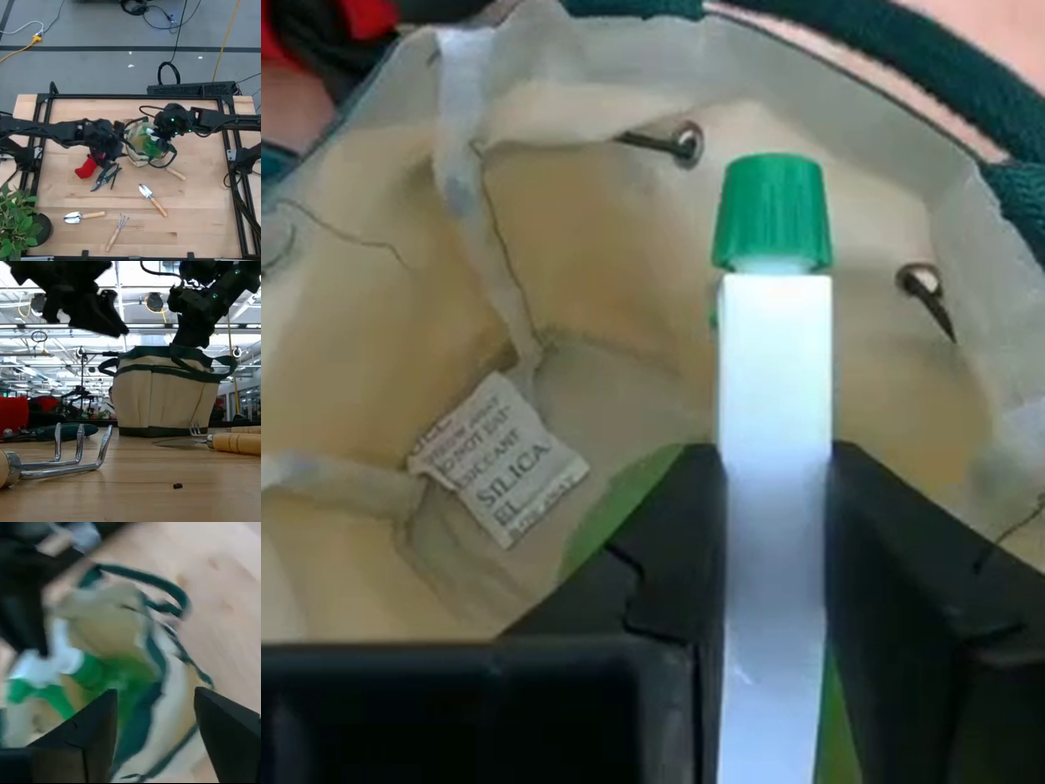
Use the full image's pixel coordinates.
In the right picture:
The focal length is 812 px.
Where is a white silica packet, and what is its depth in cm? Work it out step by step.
Position in the image: (497, 465)
Endpoints: (448, 411), (543, 515)
Size in pixels = sqrt((543 - 448)^2 + (515 - 411)^2) = 141 px
Physical size: about 4.0 cm
Distance from the camera = focal length * physical size / size in pixels = 812 * 4.0 / 141 = 23.0 cm
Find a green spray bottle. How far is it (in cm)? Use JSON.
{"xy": [773, 359], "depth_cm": 9.9}
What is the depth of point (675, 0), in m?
0.144
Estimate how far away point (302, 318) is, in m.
0.170
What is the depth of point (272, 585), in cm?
15.8
